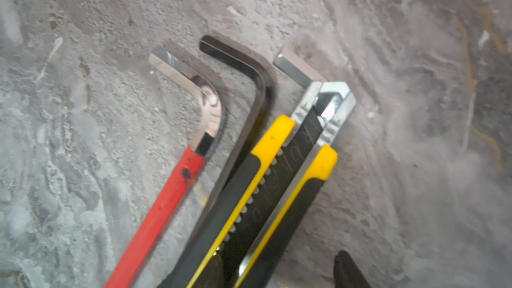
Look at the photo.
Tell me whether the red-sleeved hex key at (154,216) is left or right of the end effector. left
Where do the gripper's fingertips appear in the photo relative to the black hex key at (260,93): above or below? Below
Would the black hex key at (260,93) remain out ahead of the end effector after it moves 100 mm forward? No
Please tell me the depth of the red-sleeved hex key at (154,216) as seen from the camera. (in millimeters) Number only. 117
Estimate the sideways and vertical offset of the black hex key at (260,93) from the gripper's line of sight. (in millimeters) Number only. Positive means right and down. (-5, -50)
